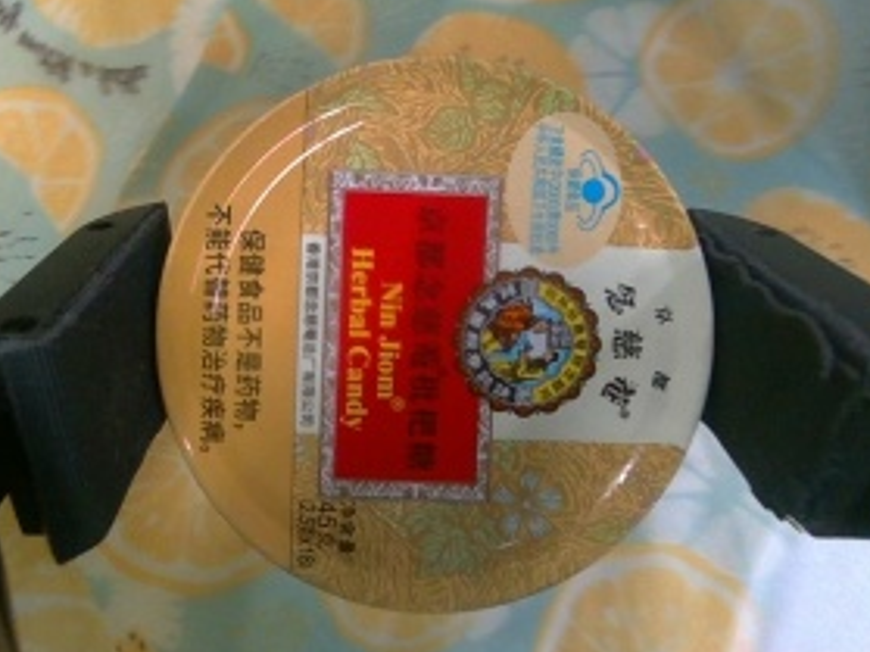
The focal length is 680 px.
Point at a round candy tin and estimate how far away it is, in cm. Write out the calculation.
Position in the image: (435, 316)
Endpoints: (160, 335), (709, 335)
Span in pixels = 709 - 160 = 549 px
Physical span: about 6.4 cm
Distance from the camera = focal length * physical span / span in pixels = 680 * 6.4 / 549 = 7.9 cm
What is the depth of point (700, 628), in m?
0.148
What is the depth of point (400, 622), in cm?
14.2
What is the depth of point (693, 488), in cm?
15.5
